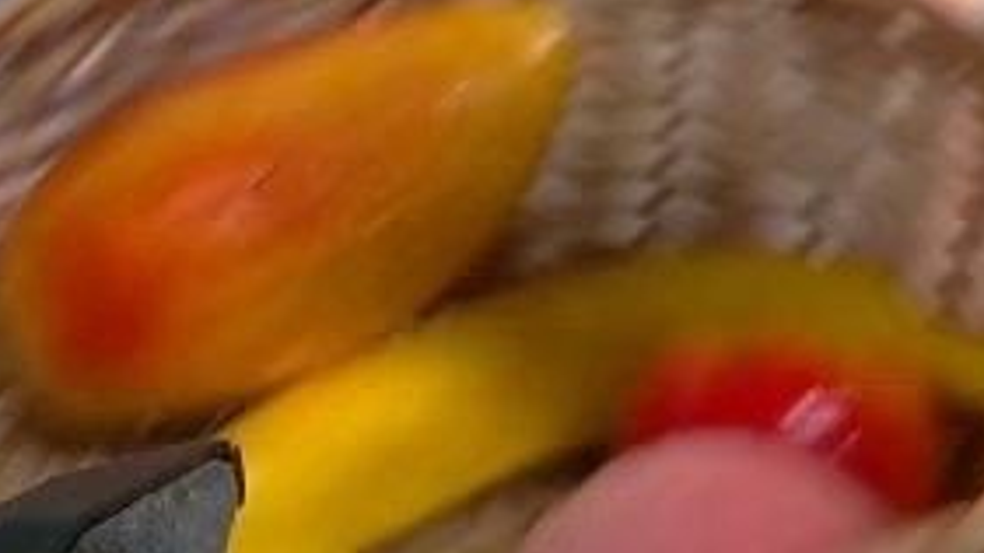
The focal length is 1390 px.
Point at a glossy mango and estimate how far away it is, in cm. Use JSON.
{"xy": [267, 215], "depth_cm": 24.1}
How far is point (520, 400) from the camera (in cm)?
25.9
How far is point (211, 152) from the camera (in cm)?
23.9
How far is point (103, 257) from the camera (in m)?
0.232
